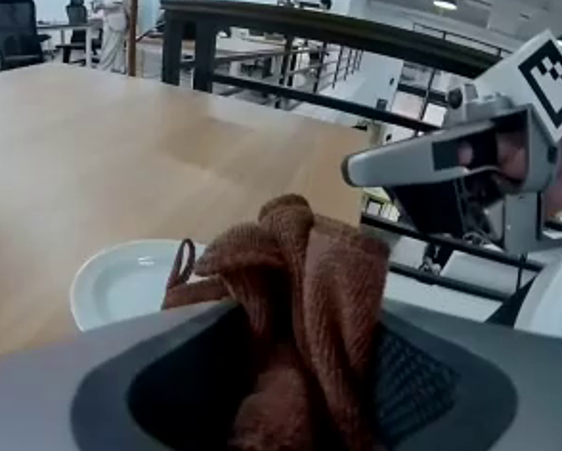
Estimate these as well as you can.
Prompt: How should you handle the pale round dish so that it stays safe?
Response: Grip it gently by the rim and keep it level, since it could chip or break if dropped.

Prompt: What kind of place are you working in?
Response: It looks like an indoor office or workshop space with desks, chairs and dark railings.

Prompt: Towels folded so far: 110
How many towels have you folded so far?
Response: I have folded 110 towels so far.

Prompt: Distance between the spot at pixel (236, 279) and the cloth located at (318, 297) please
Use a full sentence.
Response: The segment joining the spot at pixel (236, 279) and the cloth located at (318, 297) has a length of 0.026 m.

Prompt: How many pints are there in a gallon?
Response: Eight pints

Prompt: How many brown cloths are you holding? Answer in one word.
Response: One

